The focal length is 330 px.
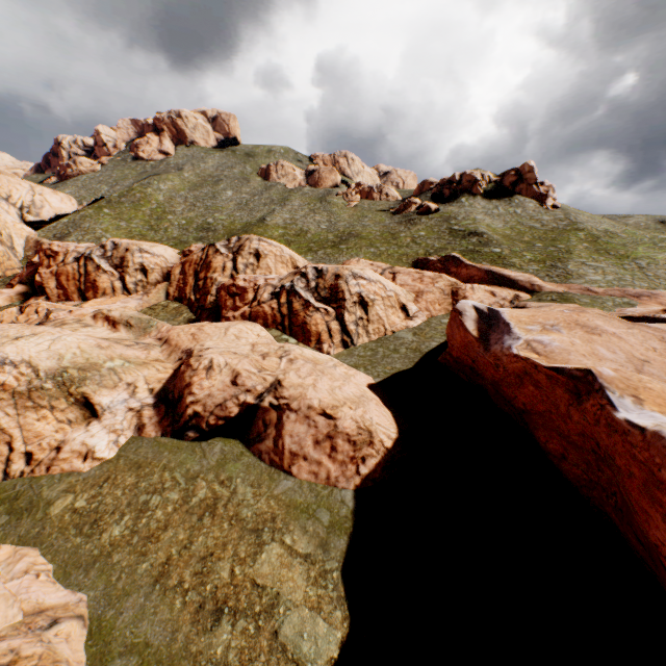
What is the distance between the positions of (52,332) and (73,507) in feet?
37.7

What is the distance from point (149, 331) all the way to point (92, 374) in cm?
1199

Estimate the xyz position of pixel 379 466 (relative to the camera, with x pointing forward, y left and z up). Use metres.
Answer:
(16.28, -2.26, -6.54)

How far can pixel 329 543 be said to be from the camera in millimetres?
13688

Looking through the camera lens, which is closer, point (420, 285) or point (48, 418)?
point (48, 418)

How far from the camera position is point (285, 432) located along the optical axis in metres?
18.1

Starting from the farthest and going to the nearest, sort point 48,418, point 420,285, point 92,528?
point 420,285
point 48,418
point 92,528

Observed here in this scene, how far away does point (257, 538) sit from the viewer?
14.1 m

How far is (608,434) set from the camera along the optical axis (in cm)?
1020

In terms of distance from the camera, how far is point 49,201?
66688 millimetres

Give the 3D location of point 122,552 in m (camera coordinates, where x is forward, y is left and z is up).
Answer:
(13.89, 8.79, -9.14)

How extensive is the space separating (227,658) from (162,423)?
12511 mm

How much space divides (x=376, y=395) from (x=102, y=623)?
51.0 ft

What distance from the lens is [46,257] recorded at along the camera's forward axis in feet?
144

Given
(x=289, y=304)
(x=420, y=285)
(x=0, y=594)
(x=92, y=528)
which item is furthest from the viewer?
(x=420, y=285)

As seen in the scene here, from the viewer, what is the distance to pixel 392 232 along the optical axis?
6134 centimetres

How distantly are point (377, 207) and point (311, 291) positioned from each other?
5568 centimetres

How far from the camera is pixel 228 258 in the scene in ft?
129

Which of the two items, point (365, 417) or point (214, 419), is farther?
point (214, 419)

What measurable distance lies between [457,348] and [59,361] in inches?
966

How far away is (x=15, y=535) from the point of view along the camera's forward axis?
1489cm

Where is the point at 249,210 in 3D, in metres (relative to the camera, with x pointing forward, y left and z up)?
(76.38, 19.21, 28.04)

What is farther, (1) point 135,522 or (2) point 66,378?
(2) point 66,378
